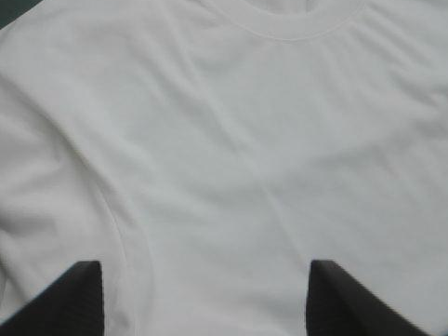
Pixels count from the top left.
1. side-to-side offset of the sleeve from fingertips
(in millimeters)
Left 98 millimeters.
2. If the gripper moves 100 millimeters in the direction it points, is it still short of the T-shirt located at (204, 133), or not? True or false?
True.
3. Robot, how far forward along the approach axis is the sleeve from your fingertips (millimeters)?
Roughly 143 millimeters.
